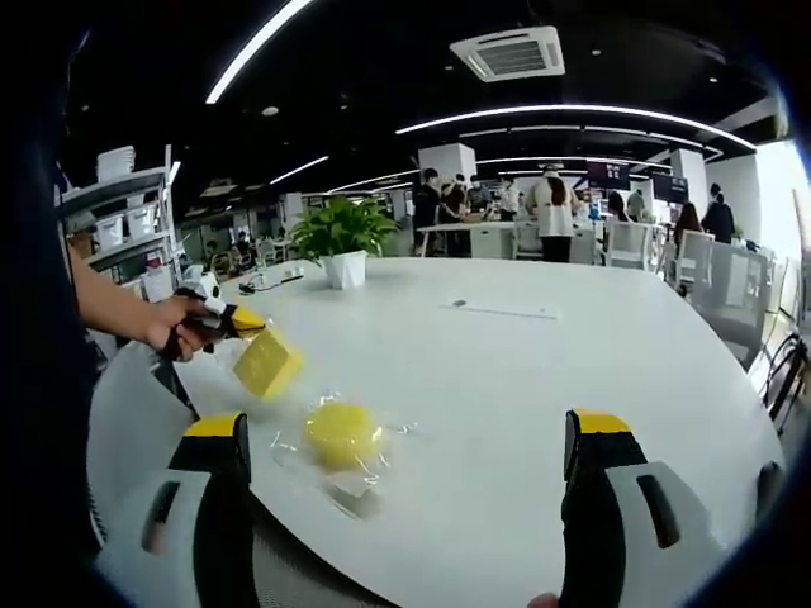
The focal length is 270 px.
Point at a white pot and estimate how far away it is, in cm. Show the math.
Pixel: (345, 269)
Opposite edges: (327, 274), (365, 267)
Size in the image = √((365 - 327)² + (274 - 267)²) = 39 px
Actual size ≈ 13.6 cm
Distance from the camera = focal length · actual size / size in the image = 270 · 13.6 / 39 = 94.2 cm
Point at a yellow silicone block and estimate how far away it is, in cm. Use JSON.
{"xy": [269, 364], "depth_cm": 30.3}
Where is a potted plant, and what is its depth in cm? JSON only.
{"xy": [336, 234], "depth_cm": 79.7}
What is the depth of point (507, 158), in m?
5.583
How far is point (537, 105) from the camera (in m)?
2.737
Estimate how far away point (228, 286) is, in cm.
134.0
